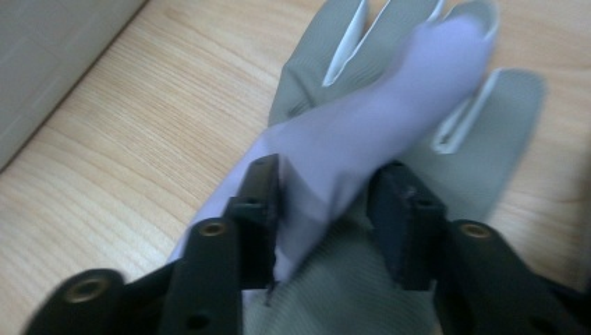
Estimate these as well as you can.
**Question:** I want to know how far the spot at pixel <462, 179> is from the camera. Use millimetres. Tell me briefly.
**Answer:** Close to 120 millimeters.

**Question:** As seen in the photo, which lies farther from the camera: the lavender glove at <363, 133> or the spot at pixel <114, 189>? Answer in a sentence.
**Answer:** That would be the spot at pixel <114, 189>.

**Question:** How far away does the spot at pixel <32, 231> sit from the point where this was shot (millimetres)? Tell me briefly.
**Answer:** Approximately 165 millimeters.

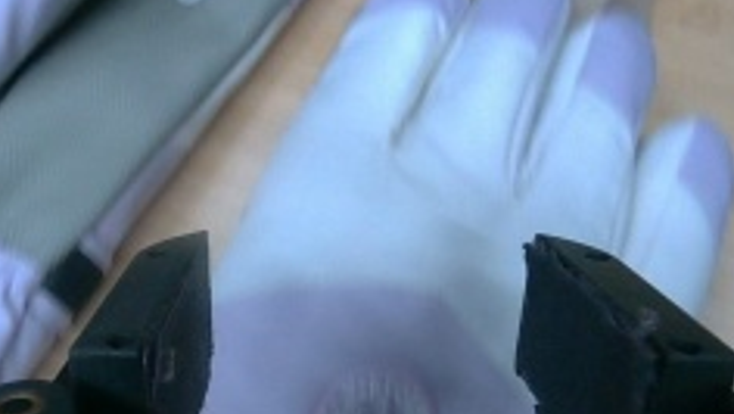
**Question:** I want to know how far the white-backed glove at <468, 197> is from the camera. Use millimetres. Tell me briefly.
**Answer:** Close to 151 millimeters.

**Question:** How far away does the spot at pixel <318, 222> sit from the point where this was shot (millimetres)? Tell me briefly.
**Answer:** Approximately 151 millimeters.

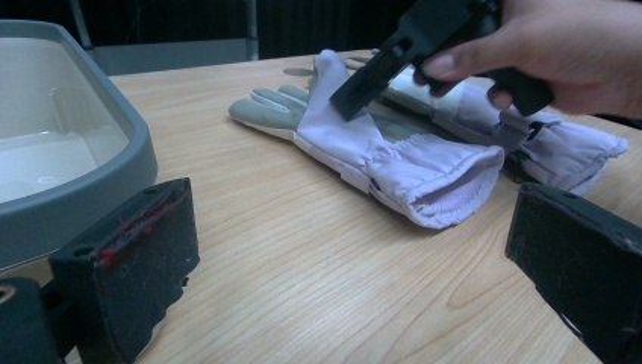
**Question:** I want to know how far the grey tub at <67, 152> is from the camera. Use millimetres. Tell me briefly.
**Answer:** Close to 261 millimeters.

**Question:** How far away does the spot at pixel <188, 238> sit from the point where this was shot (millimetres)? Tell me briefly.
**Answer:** Approximately 84 millimeters.

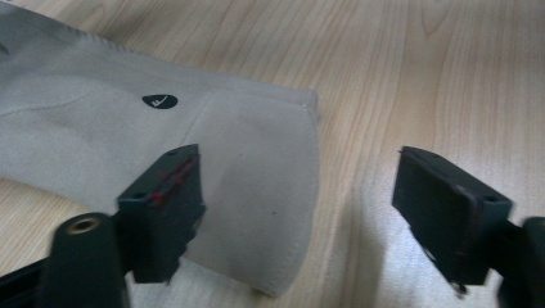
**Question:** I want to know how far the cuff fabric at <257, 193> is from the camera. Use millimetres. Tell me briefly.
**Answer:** Close to 108 millimeters.

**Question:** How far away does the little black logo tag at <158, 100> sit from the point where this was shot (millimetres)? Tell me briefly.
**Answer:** Approximately 124 millimeters.

